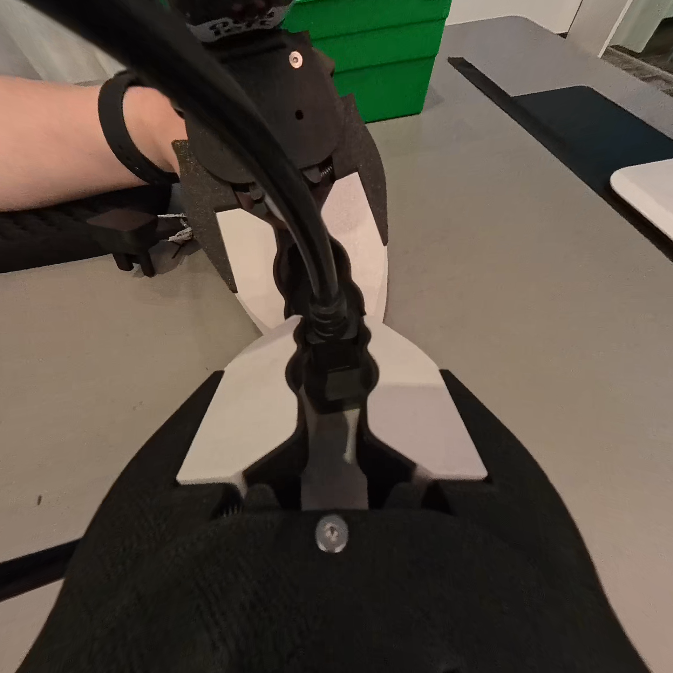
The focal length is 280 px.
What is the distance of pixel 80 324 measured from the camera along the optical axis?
0.670 ft

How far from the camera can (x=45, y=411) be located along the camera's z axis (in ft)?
0.565

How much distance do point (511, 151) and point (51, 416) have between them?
0.433m

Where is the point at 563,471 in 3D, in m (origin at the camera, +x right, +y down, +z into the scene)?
(0.113, 0.067, 0.140)

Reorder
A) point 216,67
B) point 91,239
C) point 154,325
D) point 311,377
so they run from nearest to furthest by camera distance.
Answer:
point 216,67
point 311,377
point 154,325
point 91,239

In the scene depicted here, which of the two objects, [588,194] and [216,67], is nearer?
[216,67]

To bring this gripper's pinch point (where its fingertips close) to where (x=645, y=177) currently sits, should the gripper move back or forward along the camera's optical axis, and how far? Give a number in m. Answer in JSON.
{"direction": "forward", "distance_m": 0.097}

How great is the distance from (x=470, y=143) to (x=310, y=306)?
0.984 ft

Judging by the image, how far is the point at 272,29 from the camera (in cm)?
11.9

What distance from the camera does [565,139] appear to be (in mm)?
286

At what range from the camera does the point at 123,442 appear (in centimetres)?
16.0

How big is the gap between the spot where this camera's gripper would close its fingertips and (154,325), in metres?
0.140

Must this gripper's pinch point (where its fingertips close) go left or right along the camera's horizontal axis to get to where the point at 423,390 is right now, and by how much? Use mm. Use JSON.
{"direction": "right", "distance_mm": 28}

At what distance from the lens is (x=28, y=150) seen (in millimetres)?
198

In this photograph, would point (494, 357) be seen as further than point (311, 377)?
Yes

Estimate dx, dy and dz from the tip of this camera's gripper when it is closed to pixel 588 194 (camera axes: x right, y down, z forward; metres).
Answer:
(0.218, -0.116, 0.098)

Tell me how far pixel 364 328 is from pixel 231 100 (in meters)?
0.088

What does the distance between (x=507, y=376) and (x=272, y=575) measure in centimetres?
16.5

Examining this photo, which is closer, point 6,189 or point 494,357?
point 494,357

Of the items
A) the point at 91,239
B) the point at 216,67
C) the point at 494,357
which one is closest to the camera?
the point at 216,67

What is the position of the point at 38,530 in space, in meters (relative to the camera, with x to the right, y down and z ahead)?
(-0.149, 0.096, 0.140)

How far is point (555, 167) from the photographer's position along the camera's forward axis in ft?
0.870

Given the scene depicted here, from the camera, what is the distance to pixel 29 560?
0.440 feet

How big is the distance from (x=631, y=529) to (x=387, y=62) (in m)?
0.396

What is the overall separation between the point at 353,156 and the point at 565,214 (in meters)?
0.201

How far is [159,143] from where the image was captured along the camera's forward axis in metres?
0.187

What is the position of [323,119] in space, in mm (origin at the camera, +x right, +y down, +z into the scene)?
(-6, -102, 133)
